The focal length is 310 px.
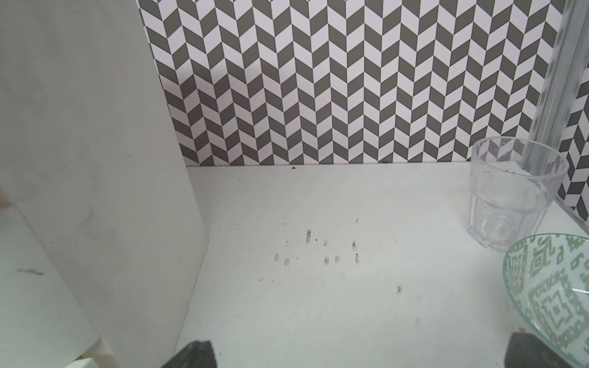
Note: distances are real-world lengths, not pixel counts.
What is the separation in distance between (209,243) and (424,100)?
0.345 metres

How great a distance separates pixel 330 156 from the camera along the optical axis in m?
0.487

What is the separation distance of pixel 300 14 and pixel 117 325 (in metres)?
0.374

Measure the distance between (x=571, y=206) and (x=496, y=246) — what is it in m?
0.214

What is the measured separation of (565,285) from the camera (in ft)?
0.722

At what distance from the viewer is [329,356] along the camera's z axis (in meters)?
0.229

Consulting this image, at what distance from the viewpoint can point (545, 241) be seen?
21.7cm

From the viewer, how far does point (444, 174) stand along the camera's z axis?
43.4cm

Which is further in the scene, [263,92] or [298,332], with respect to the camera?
[263,92]

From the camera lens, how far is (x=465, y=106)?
1.403 ft

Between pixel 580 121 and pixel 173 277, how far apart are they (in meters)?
0.517

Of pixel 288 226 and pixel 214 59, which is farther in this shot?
pixel 214 59

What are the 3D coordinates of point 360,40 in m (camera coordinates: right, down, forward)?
(0.093, -0.186, 0.405)

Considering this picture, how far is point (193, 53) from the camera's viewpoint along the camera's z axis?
44.1 cm

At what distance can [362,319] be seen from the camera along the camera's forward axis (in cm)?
25.0

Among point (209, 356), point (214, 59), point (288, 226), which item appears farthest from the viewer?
point (214, 59)

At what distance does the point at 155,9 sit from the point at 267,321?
0.392 metres

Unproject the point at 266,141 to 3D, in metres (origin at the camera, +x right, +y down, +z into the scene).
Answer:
(-0.041, -0.063, 0.490)

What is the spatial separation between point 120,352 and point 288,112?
353 mm

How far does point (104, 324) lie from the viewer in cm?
16.4

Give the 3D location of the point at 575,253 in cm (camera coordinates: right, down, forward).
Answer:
(22.0, 5.1, 21.5)

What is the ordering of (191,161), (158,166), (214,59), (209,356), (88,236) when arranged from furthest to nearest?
(191,161), (214,59), (158,166), (88,236), (209,356)
